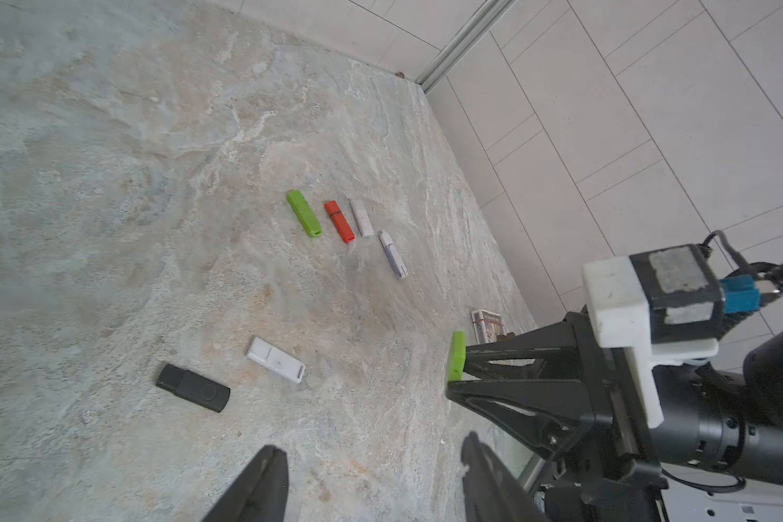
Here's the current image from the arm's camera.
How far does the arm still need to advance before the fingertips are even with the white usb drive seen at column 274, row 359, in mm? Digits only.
185
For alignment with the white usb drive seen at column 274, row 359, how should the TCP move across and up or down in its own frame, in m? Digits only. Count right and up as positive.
(-0.094, -0.137)
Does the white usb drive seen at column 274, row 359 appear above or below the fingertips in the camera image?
above
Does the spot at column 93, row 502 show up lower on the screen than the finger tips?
yes
